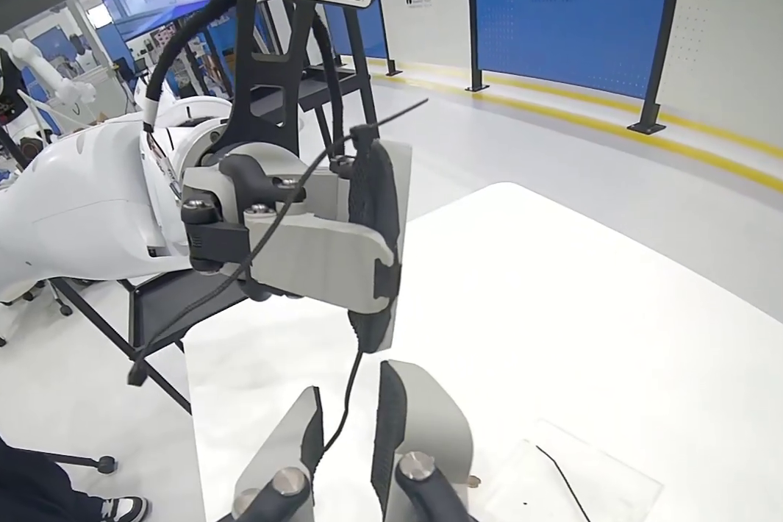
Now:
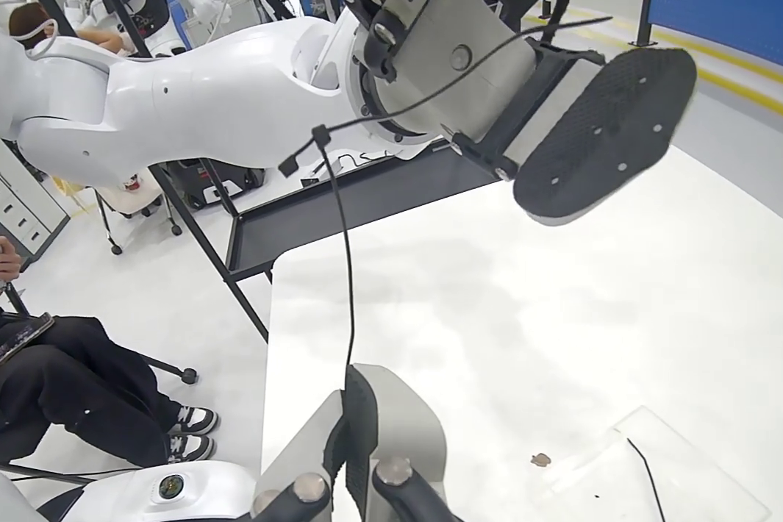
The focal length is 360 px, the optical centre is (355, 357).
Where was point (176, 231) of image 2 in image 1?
[66, 311]
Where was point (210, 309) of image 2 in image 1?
[119, 386]
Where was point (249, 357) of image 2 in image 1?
[172, 431]
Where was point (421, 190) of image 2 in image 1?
hidden
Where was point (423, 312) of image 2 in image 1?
[341, 363]
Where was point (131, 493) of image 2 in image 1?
out of view
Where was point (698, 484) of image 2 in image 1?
[603, 471]
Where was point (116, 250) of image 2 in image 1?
out of view
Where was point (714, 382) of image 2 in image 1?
[595, 378]
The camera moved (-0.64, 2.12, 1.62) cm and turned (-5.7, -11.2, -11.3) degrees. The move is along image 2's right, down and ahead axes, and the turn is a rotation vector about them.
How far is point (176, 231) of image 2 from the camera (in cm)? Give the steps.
In image 1: (66, 311)
Lens distortion: small
Without the rotation = (66, 311) rotated by (5.7, 11.2, 11.3) degrees = (178, 238)
Disparity in y = 238 − 231 = 7 px, too small to triangulate
Depth ≈ 179.5 cm
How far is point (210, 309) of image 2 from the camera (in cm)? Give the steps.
In image 1: (119, 386)
Lens distortion: small
Without the rotation = (119, 386) rotated by (5.7, 11.2, 11.3) degrees = (211, 313)
Disparity in y = 313 − 309 = 4 px, too small to triangulate
Depth ≈ 145.4 cm
